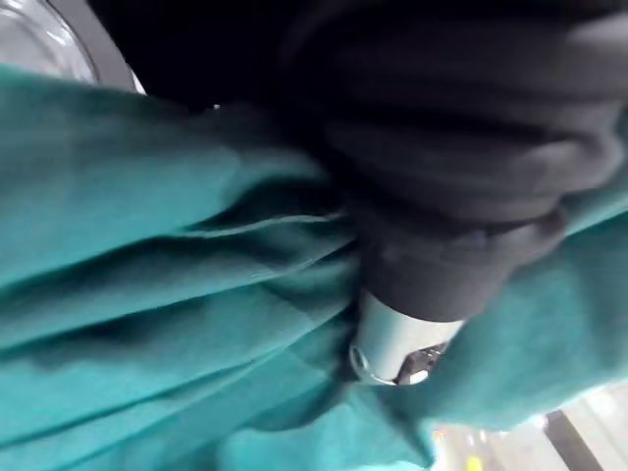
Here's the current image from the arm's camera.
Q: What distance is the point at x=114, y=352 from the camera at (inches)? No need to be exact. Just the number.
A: 3
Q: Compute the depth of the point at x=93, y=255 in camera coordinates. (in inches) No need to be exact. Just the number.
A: 3
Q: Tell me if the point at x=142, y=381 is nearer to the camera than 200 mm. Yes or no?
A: Yes
